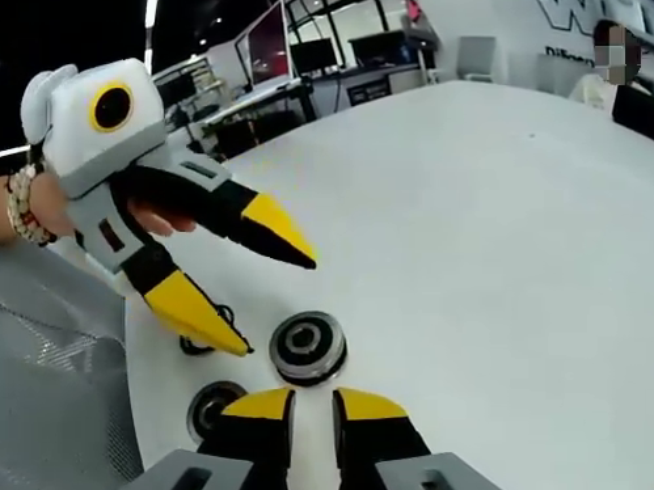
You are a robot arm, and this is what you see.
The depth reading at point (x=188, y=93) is 111.5 in.
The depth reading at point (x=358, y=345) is 6.1 in.
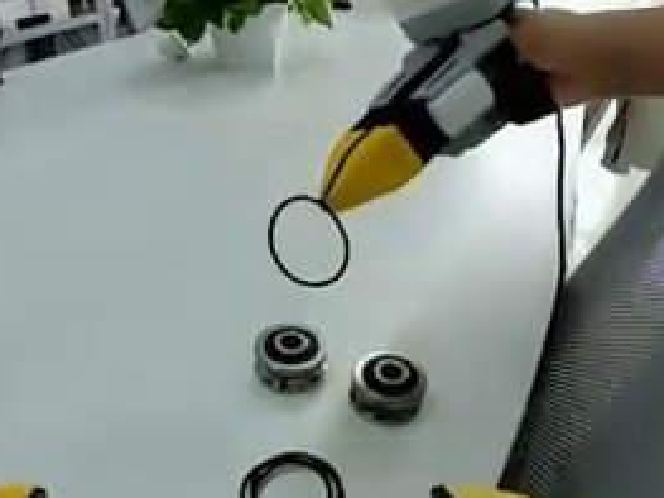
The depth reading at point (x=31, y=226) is 17.2 in.
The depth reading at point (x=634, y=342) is 10.6 in.
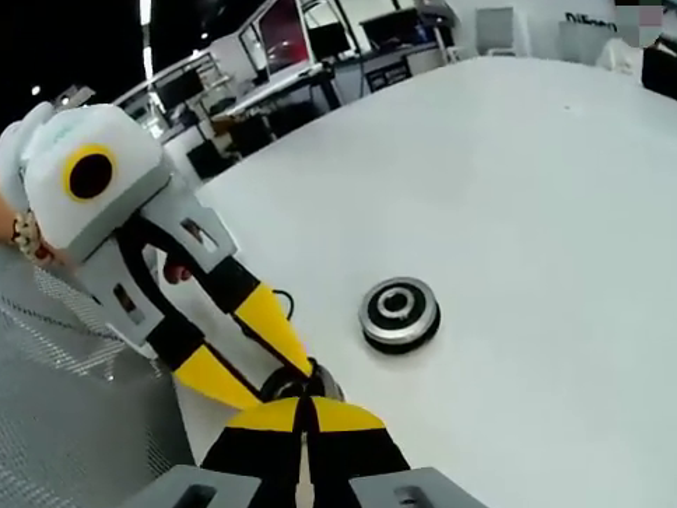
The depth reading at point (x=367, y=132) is 17.4 in.
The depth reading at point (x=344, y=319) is 7.1 in.
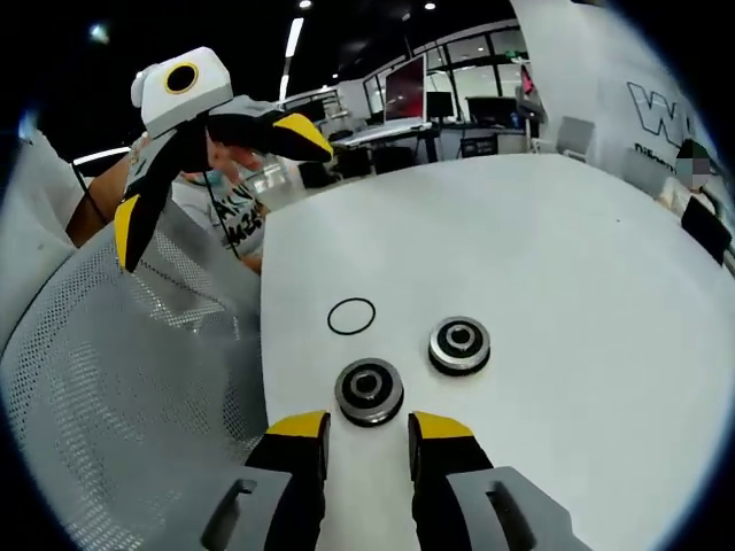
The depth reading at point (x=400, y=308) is 8.2 in.
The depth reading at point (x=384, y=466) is 4.5 in.
